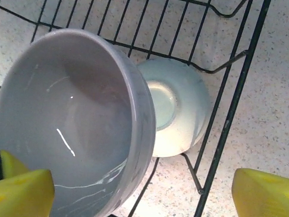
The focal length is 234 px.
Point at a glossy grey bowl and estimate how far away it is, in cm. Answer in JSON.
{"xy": [66, 128], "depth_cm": 18.3}
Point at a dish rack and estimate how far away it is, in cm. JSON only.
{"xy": [238, 97], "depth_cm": 17.7}
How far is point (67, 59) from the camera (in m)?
0.162
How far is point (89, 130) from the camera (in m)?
0.182
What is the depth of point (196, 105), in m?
0.226
